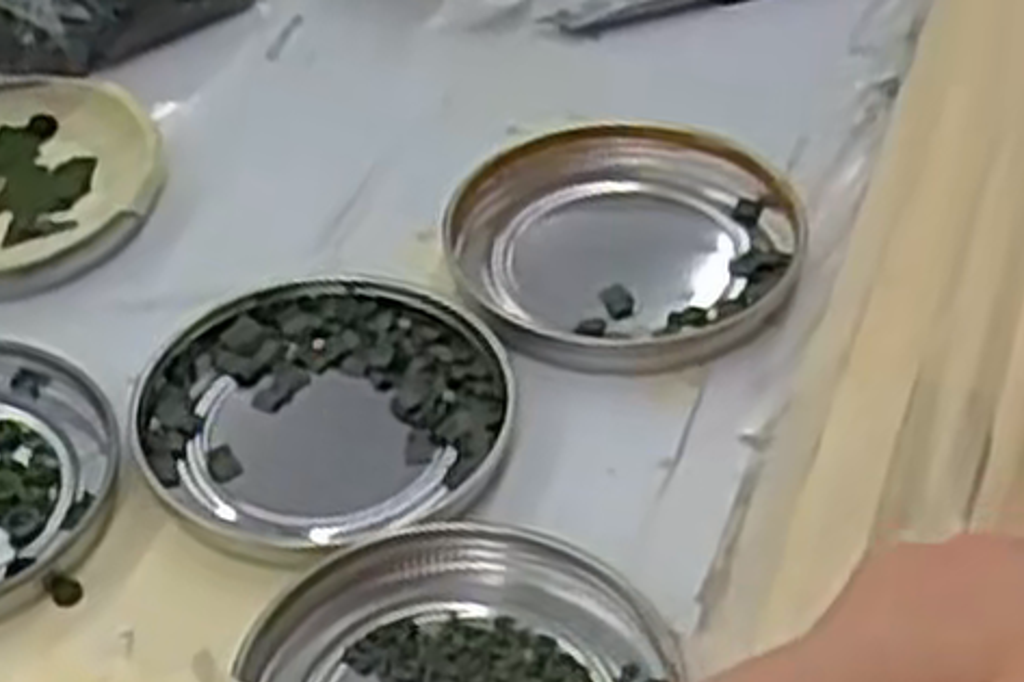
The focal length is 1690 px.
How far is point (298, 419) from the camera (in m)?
0.357
